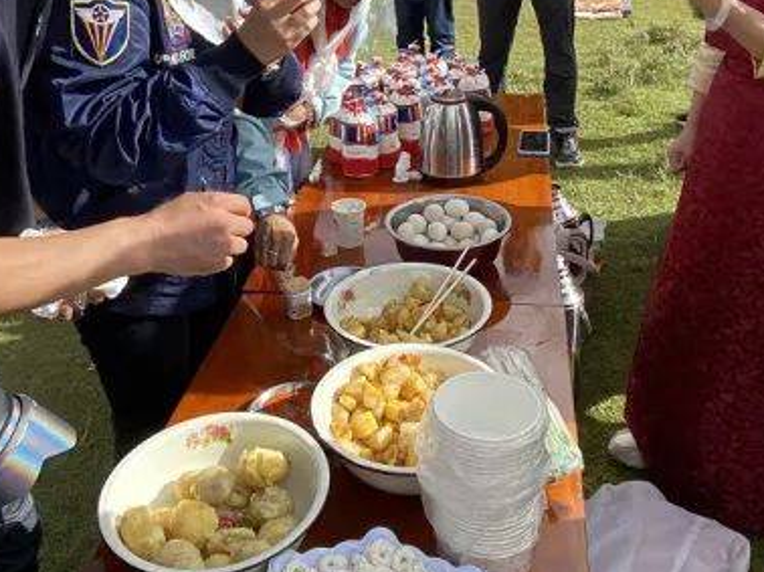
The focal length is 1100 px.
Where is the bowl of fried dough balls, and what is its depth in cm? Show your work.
Location: (213, 500)
Endpoints: (106, 542), (326, 459)
Size in the image = √((326 - 106)² + (542 - 459)²) = 235 px
True size ≈ 24.8 cm
Distance from the camera = focal length × true size / size in the image = 1100 × 24.8 / 235 = 116.1 cm
